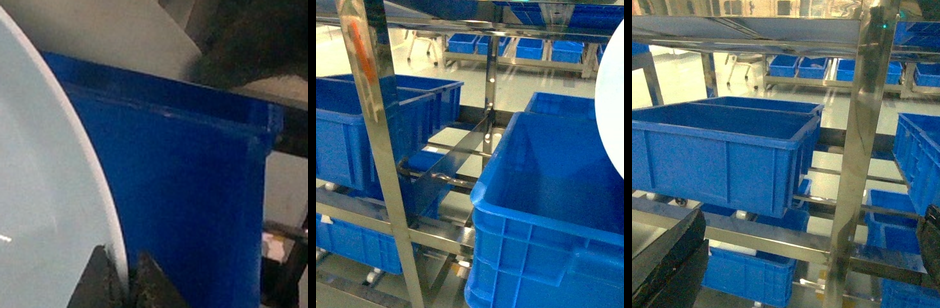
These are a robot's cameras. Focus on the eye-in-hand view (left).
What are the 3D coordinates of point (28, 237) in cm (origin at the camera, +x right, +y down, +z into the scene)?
(-2.4, 1.6, 10.8)

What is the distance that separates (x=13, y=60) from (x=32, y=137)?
1.4 cm

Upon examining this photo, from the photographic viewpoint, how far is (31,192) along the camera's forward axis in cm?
10.2

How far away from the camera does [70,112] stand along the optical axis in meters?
0.092

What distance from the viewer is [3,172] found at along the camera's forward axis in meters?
0.112

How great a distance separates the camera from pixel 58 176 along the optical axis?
0.099 metres

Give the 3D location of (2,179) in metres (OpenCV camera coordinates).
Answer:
(-0.030, 0.005, 0.112)

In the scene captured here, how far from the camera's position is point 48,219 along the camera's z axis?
0.332 feet

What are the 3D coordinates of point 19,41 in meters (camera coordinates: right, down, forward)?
(-0.021, -0.017, 0.087)

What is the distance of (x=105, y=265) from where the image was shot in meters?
0.091

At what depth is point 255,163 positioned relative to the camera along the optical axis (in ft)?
1.575

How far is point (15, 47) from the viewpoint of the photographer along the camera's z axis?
0.290ft

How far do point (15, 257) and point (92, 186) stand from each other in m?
0.029

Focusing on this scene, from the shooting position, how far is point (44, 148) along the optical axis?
0.099 metres
